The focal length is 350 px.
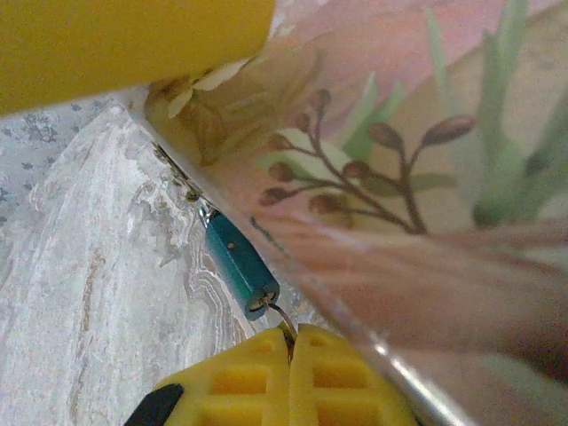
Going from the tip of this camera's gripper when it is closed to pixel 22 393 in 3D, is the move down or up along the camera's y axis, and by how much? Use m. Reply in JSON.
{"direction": "down", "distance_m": 0.081}

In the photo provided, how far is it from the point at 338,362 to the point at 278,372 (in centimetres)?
1.3

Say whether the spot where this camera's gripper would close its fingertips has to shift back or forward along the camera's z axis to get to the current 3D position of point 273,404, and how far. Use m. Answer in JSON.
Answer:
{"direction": "back", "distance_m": 0.036}

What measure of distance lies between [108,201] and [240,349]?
266mm

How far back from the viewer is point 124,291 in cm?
21.2

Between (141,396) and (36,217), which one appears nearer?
(141,396)

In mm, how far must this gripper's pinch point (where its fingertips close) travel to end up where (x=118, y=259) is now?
184

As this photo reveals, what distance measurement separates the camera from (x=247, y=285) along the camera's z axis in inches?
3.76

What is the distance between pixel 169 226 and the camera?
0.219m

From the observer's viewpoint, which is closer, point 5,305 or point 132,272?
point 132,272

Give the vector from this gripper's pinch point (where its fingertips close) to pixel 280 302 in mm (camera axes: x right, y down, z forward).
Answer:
(-3, 1, 46)

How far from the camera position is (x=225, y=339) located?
0.147m

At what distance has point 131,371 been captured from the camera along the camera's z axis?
0.172 meters

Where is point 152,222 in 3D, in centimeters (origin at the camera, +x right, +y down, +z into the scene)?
(-9.1, 0.7, 23.5)

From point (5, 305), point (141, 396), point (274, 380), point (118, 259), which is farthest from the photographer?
point (5, 305)

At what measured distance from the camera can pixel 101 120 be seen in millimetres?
452

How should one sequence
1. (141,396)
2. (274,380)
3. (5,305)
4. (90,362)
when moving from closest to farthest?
1. (274,380)
2. (141,396)
3. (90,362)
4. (5,305)

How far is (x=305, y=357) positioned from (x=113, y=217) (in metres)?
0.250

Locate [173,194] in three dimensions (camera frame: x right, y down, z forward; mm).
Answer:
(-77, -12, 238)

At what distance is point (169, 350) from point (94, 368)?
61mm

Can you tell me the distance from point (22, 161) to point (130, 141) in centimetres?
28.7

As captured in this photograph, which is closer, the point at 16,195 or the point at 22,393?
the point at 22,393

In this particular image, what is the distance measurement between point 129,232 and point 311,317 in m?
0.171

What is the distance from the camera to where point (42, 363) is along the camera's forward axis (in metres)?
0.227

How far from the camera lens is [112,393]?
0.172 meters

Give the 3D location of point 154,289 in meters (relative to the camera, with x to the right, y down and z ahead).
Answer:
(-0.074, 0.044, 0.195)

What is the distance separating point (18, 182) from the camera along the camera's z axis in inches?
20.27
